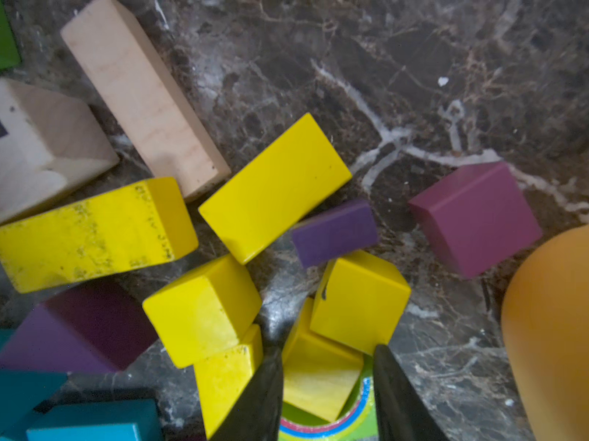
The separation between the fingertips and the small yellow block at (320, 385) measures 1.2 cm.
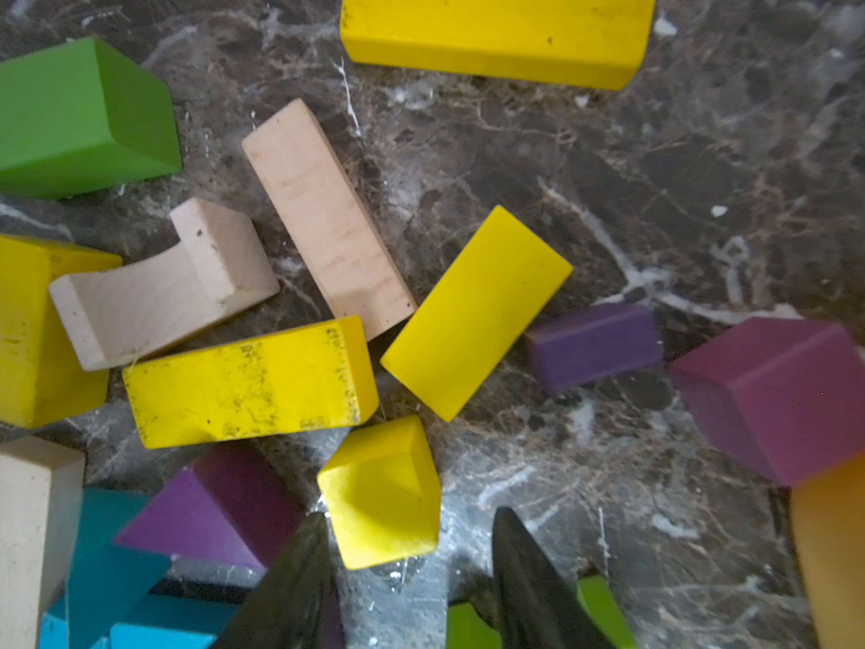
The separation between the fingertips and the small cube measures 1.5 cm.
